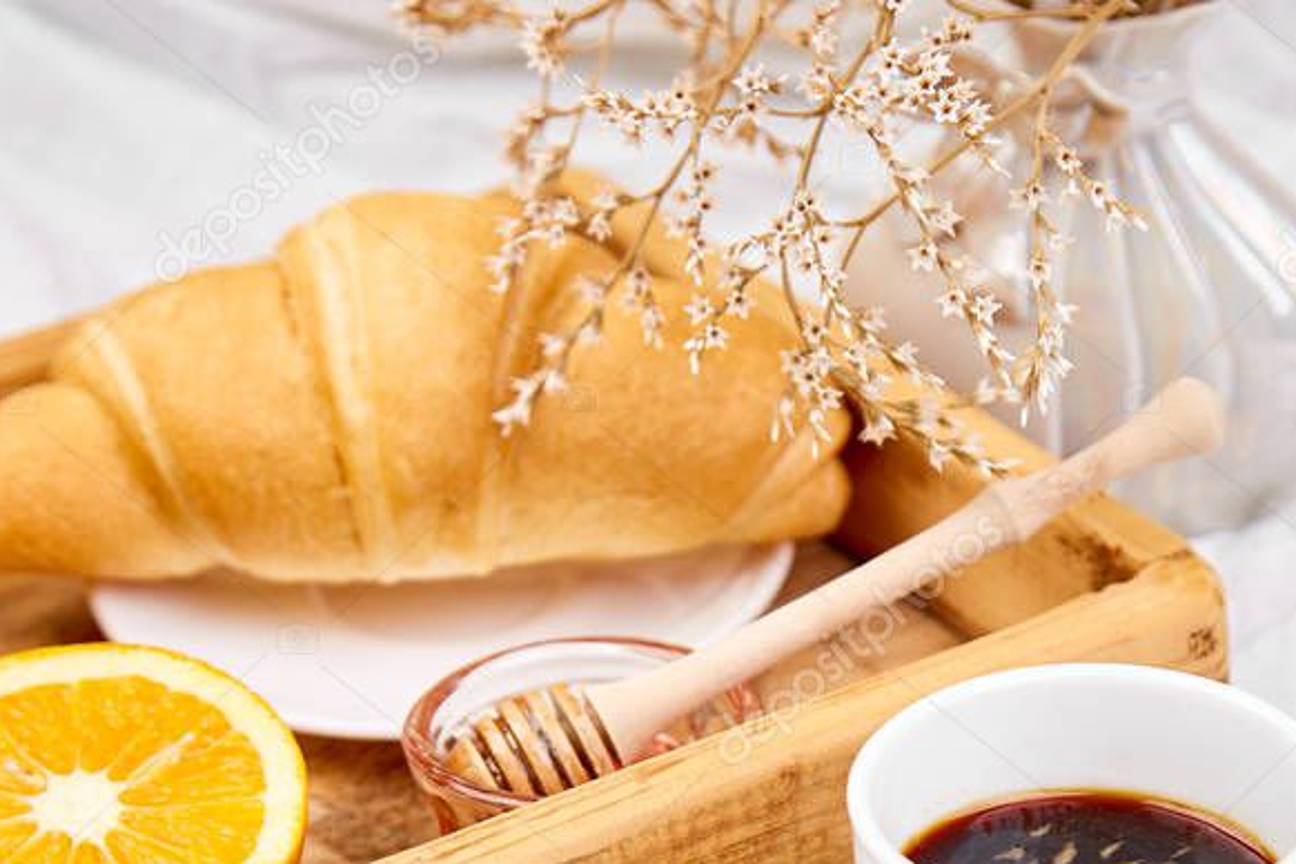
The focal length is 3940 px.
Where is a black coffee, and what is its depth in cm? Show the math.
Pixel: (1090, 849)
Endpoints: (907, 845), (1268, 853)
Size in pixels = sqrt((1268 - 907)^2 + (853 - 845)^2) = 361 px
Actual size ≈ 5.9 cm
Distance = focal length * actual size / size in pixels = 3940 * 5.9 / 361 = 64.4 cm
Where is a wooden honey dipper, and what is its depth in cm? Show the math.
Pixel: (691, 682)
Endpoints: (466, 778), (1216, 408)
Size in pixels = sqrt((1216 - 466)^2 + (778 - 408)^2) = 836 px
Actual size ≈ 15.3 cm
Distance = focal length * actual size / size in pixels = 3940 * 15.3 / 836 = 72.1 cm
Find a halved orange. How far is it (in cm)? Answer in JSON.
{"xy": [67, 813], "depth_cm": 68.8}
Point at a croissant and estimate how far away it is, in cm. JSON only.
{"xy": [388, 419], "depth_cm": 77.3}
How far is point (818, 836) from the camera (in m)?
0.697
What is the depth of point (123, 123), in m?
1.030
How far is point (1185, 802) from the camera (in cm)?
65.9
